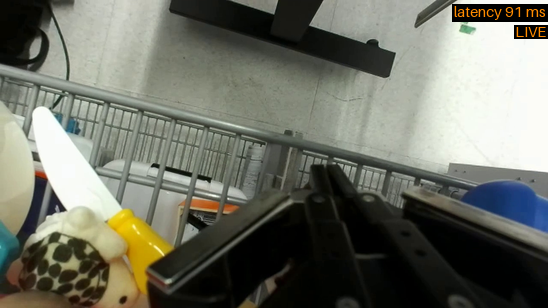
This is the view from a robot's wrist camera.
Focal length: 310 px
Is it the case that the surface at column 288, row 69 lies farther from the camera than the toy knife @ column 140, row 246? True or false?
true

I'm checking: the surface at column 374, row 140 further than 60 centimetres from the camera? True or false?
true

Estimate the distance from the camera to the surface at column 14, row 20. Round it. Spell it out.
eighty centimetres

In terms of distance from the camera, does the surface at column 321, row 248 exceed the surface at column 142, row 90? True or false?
false

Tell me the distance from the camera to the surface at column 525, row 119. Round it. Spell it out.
one hundred centimetres

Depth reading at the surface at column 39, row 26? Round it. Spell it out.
eighty-eight centimetres

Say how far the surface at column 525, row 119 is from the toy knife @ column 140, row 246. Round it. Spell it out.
one hundred twenty-two centimetres

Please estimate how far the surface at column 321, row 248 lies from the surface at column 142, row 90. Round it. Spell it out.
ninety-two centimetres

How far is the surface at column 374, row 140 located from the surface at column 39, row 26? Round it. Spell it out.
one hundred one centimetres

